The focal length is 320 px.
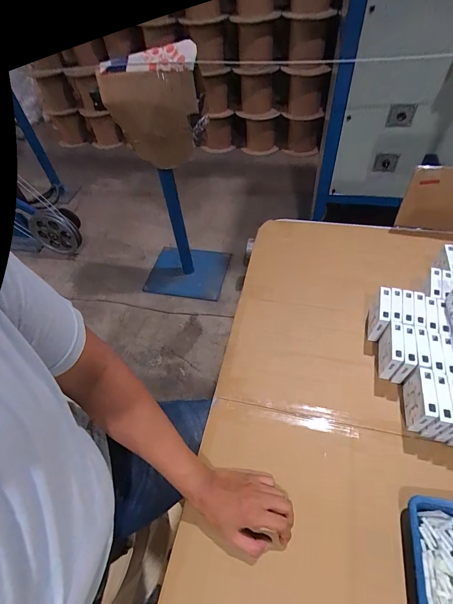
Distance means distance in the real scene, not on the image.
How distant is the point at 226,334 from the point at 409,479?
1.072m

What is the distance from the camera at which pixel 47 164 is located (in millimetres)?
2336

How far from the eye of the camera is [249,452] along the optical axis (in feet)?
1.939

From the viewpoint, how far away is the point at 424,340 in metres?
0.594

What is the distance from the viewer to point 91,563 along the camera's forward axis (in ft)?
1.185

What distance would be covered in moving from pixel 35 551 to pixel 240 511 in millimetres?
293

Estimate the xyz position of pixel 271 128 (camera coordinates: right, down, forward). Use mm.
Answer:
(366, -1394, 2542)

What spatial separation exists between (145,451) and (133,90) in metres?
1.084

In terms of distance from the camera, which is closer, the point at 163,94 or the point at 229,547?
the point at 229,547

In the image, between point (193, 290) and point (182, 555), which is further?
point (193, 290)

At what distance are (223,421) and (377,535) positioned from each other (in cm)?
30.3

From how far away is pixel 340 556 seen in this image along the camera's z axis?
47.5 centimetres

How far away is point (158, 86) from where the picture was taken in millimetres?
1015

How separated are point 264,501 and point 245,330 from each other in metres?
0.348

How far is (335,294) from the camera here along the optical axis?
78.3 cm

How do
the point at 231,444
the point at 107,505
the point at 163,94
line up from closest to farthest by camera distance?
the point at 107,505
the point at 231,444
the point at 163,94

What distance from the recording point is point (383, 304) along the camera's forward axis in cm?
64.4

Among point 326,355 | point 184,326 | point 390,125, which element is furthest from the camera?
point 184,326

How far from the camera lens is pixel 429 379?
0.550 metres

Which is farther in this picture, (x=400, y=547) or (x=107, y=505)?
(x=400, y=547)

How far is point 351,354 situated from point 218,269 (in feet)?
4.000

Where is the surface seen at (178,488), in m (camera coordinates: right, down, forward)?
(-0.073, 0.286, 0.485)

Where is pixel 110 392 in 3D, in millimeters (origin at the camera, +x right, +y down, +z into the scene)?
(-160, 125, 434)
